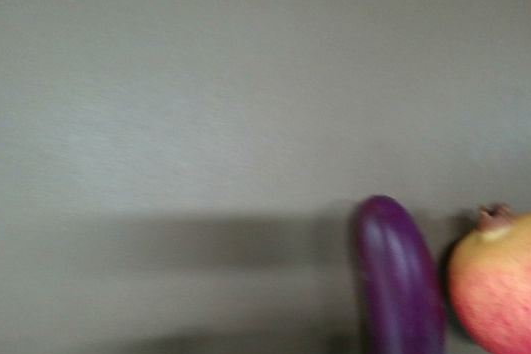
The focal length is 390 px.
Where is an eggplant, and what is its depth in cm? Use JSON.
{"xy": [399, 273], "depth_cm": 19.4}
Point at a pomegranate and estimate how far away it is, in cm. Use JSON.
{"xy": [523, 271], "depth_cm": 17.5}
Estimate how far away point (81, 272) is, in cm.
20.2
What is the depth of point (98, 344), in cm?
20.7
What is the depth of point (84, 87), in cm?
19.4
